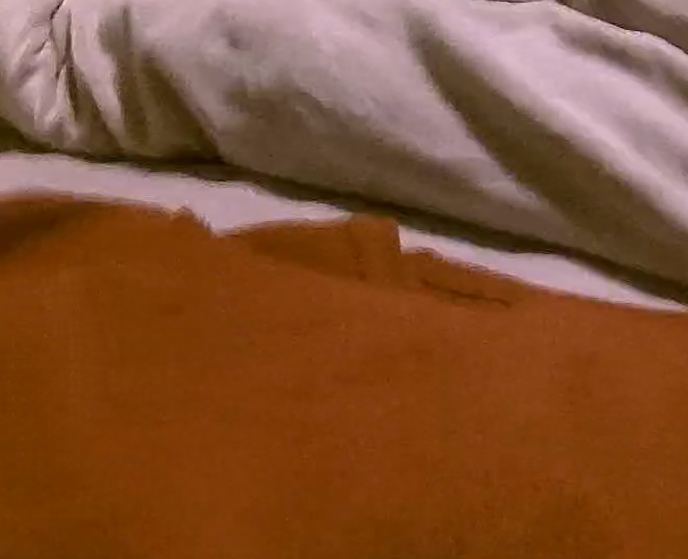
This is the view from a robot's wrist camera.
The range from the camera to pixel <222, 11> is 46.8 cm.
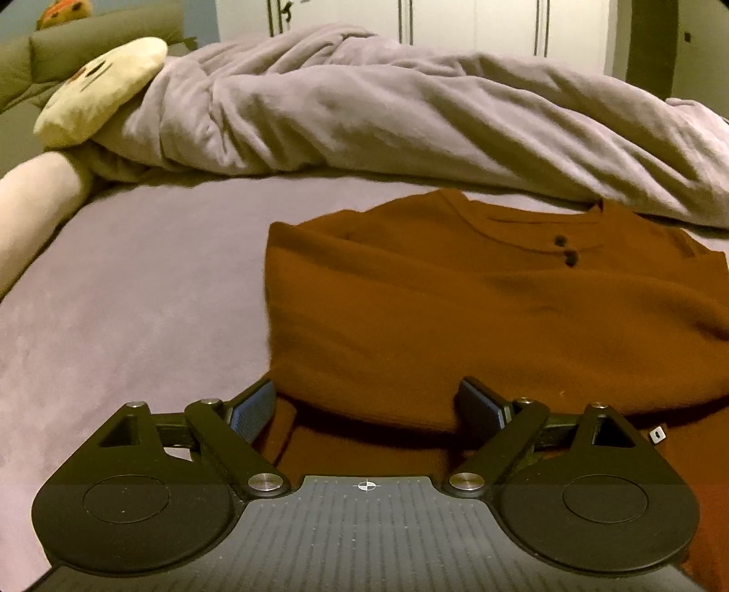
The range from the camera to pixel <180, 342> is 20.9 cm.
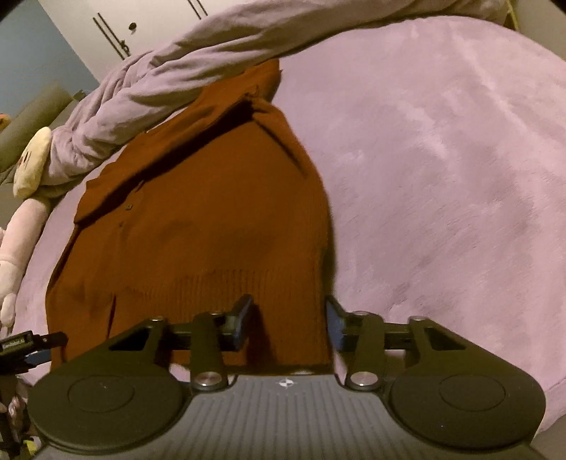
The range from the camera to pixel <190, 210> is 21.8 cm.
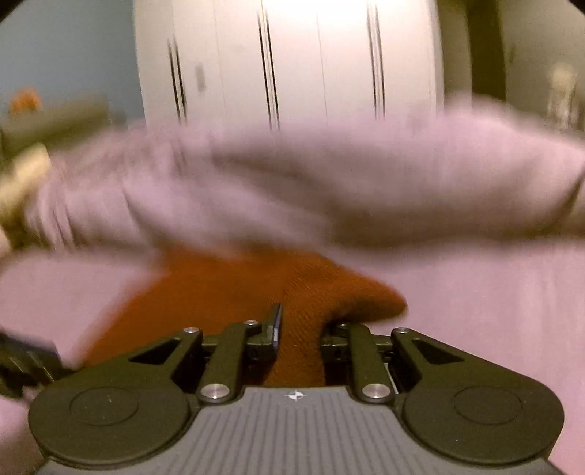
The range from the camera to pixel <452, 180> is 27.3 cm.
